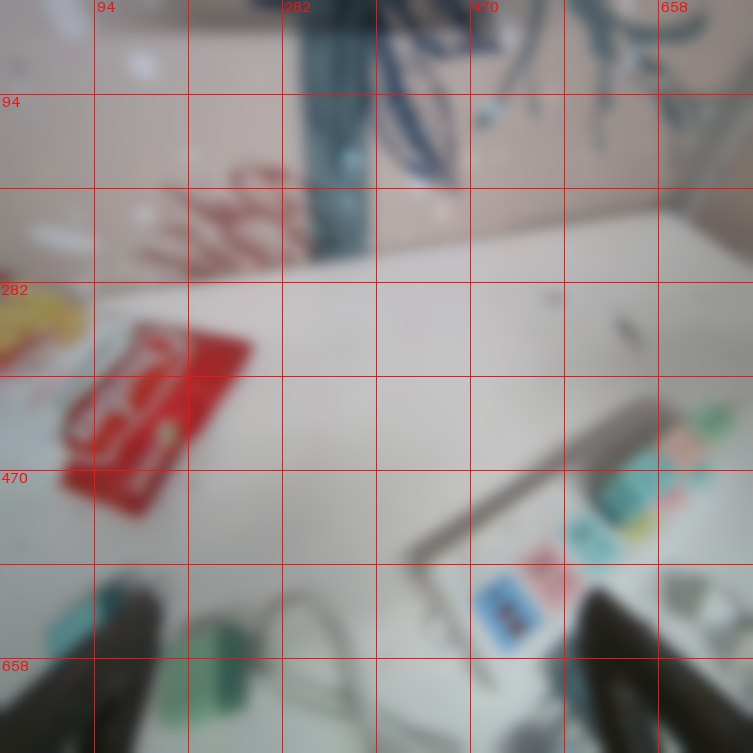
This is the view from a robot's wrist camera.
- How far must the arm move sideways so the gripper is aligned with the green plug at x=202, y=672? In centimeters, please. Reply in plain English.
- Roughly 9.4 cm left for the green plug at x=202, y=672.
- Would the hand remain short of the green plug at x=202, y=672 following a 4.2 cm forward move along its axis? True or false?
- true
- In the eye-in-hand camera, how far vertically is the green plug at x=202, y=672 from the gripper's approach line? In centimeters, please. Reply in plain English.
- Estimate: 17.0 cm down.
